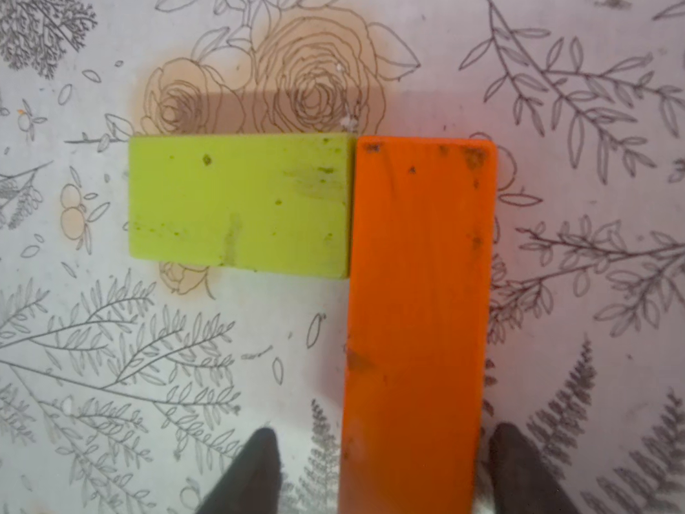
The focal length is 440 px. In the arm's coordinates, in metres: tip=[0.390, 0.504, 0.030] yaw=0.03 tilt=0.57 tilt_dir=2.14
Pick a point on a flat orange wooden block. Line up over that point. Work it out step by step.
Flat orange wooden block: at (413, 332)
Where the gripper would land: (385, 456)
Error right in the picture ~ 0.008 m
Error up in the picture ~ 0.028 m
Picture right, in the arm's axes = (cos(yaw), sin(yaw)) = (cos(0.03), sin(0.03)) = (1.000, 0.030)
Picture up, in the arm's axes = (-sin(yaw), cos(yaw)) = (-0.030, 1.000)
Move = error right * picture right + error up * picture up = 0.008 * (1.000, 0.030) + 0.028 * (-0.030, 1.000) = (0.007, 0.028) m
Target = tip + move = (0.390, 0.504) + (0.007, 0.028) = (0.397, 0.532) m
Distance to move = sqrt(0.007**2 + 0.028**2) = 0.029 m
Lined up to begin with (within 0.02 m)? 0.029 >= 0.02, so no
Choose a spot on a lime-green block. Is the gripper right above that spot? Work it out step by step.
Lime-green block: at (241, 203)
Where the gripper would land: (385, 456)
Error right in the picture ~ -0.033 m
Error up in the picture ~ 0.052 m
Picture right, in the arm's axes = (cos(yaw), sin(yaw)) = (cos(0.03), sin(0.03)) = (1.000, 0.030)
Picture up, in the arm's axes = (-sin(yaw), cos(yaw)) = (-0.030, 1.000)
Move = error right * picture right + error up * picture up = -0.033 * (1.000, 0.030) + 0.052 * (-0.030, 1.000) = (-0.035, 0.051) m
Target = tip + move = (0.390, 0.504) + (-0.035, 0.051) = (0.355, 0.555) m
Distance to move = sqrt((-0.035)**2 + 0.051**2) = 0.062 m
Lined up (within 0.02 m)? 0.062 >= 0.02, so no
